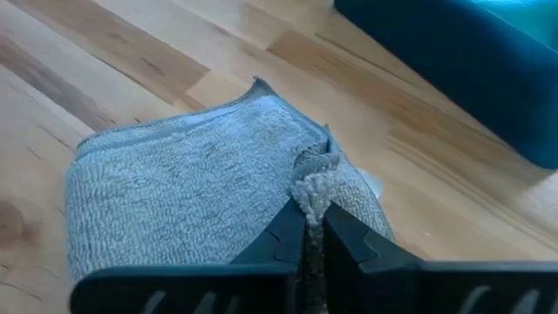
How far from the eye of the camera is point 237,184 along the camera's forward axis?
16.5 centimetres

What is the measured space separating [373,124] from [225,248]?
13.3 cm

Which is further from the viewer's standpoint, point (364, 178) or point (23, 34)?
point (23, 34)

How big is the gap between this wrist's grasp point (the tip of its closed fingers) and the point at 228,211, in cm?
6.3

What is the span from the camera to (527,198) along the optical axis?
184mm

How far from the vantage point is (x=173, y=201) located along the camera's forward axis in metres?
0.158

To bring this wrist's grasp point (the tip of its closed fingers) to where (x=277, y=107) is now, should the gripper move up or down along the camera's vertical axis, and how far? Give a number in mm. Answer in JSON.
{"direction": "up", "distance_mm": 54}

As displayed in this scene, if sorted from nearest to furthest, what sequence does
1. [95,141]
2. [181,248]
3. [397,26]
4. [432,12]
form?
1. [181,248]
2. [95,141]
3. [432,12]
4. [397,26]

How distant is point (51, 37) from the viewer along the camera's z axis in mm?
224

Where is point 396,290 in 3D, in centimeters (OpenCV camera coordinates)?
(1.8, 2.1, 4.4)

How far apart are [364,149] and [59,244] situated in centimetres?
18.7

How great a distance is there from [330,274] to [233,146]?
11.7 centimetres

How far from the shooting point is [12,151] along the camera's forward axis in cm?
17.2

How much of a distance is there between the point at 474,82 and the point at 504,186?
77 mm

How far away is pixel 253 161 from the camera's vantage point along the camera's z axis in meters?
0.173

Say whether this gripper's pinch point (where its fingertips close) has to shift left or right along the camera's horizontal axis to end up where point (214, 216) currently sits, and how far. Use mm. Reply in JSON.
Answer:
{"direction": "left", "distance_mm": 48}

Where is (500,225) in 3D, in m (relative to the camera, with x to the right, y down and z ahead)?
(0.134, 0.041, 0.173)

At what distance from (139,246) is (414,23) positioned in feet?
0.792

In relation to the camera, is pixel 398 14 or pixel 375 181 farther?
pixel 398 14

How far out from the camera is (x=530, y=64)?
17.3cm

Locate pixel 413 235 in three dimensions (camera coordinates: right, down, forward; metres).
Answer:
(0.077, 0.045, 0.165)

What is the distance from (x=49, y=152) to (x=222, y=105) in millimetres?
111

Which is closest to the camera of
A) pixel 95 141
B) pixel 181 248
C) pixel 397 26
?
pixel 181 248

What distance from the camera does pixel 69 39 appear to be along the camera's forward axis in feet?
0.737

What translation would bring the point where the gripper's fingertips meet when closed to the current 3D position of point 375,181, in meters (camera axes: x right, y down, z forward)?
(0.049, -0.004, 0.072)

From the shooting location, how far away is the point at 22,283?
13.7 cm
